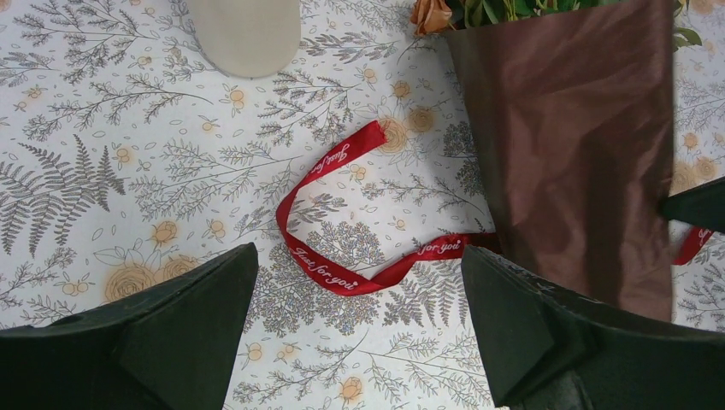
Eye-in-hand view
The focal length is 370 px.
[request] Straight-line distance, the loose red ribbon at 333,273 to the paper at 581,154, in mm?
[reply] 232 millimetres
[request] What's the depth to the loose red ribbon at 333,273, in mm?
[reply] 342 millimetres
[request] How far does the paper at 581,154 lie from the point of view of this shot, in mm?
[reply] 289 millimetres
